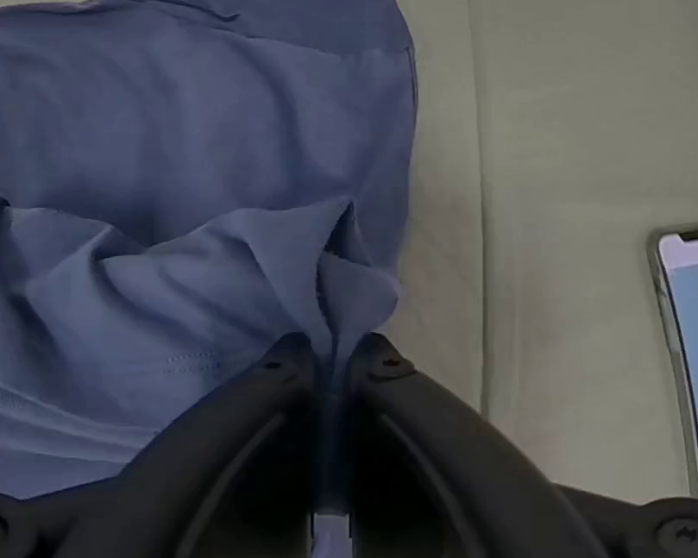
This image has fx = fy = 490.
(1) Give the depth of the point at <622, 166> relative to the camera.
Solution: 23.9 cm
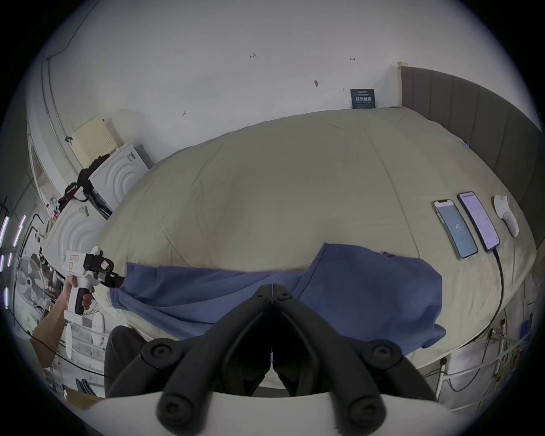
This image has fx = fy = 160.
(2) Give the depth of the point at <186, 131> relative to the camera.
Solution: 108.1 cm
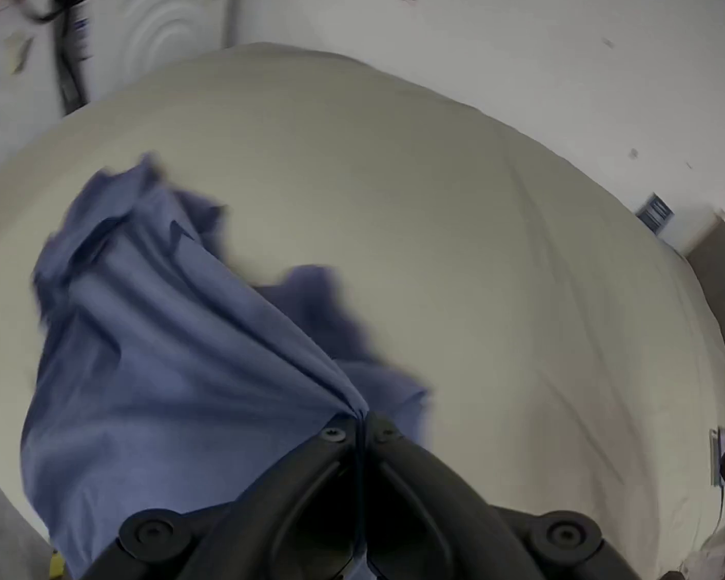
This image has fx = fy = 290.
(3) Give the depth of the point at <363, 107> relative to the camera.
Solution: 51.4 cm
